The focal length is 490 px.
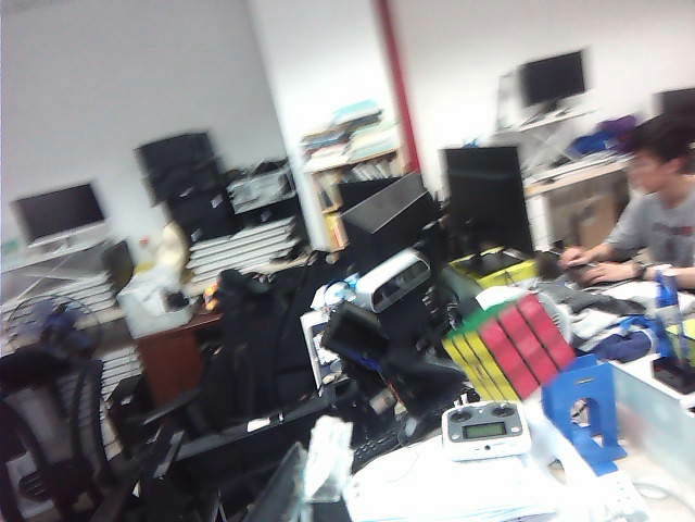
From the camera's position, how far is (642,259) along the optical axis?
2174 mm

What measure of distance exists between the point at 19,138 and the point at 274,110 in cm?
166.7

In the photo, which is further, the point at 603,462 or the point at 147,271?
the point at 147,271

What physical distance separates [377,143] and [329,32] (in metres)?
0.772

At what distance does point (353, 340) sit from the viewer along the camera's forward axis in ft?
1.748

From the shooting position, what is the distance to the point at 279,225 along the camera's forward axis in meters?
3.467

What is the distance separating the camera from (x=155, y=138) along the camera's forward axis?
3360 mm

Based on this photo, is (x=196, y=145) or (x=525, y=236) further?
(x=196, y=145)

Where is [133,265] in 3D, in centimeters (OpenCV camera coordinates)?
(-152.9, 4.5, 343.4)

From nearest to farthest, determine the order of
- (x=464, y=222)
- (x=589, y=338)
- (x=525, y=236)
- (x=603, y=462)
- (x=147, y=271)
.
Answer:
(x=603, y=462) → (x=589, y=338) → (x=525, y=236) → (x=464, y=222) → (x=147, y=271)

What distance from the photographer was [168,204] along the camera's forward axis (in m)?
3.351

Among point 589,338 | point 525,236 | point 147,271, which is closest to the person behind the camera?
point 589,338

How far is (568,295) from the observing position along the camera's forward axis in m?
1.324

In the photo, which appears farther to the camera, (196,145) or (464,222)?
(196,145)

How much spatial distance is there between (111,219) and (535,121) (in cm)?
312.2

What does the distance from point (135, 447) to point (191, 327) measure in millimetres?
702

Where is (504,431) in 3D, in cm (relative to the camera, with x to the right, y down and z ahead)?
(30.6, 34.8, 100.7)

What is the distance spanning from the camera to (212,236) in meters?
3.434

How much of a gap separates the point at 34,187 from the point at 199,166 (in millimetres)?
1096

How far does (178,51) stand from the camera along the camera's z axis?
3289 mm

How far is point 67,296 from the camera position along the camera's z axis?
3.192 metres

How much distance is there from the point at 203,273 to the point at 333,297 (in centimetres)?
164.7

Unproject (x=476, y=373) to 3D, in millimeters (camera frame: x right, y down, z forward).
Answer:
(92, 86, 372)
